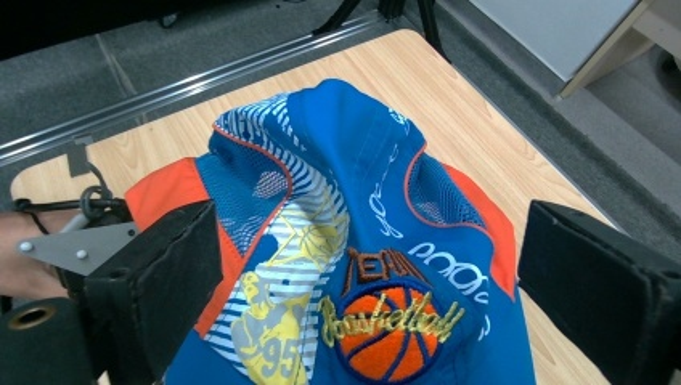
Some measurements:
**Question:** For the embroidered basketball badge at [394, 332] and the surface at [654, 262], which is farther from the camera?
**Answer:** The embroidered basketball badge at [394, 332] is the more distant one.

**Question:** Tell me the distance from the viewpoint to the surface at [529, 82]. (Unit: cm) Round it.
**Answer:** That's 141 centimeters.

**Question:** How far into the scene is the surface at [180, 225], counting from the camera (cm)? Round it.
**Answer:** The camera is 8 centimeters from the surface at [180, 225].

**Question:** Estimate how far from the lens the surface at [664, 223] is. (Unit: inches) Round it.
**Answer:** The depth is 46 inches.

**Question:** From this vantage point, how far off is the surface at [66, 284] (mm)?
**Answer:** Around 274 millimeters.

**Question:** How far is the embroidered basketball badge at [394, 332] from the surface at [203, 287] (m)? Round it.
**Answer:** Roughly 0.05 meters in a straight line.

